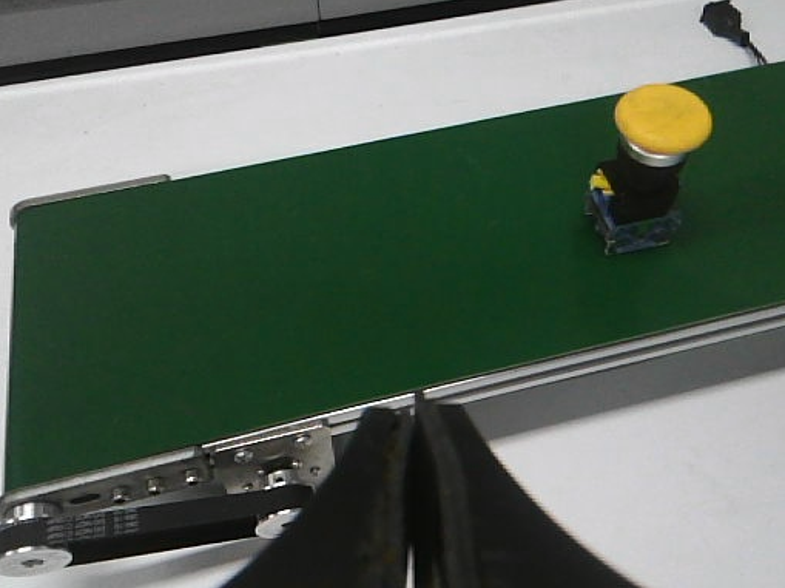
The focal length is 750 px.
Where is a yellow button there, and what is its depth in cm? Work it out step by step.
Location: (665, 119)
Edge pixels: (616, 119), (711, 119)
Size in the image = 711 − 616 = 95 px
Physical size ≈ 3.7 cm
Depth = focal length × physical size / size in the image = 750 × 3.7 / 95 = 29.2 cm
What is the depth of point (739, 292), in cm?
34.5
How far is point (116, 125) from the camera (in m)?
0.510
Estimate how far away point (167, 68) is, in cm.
54.4
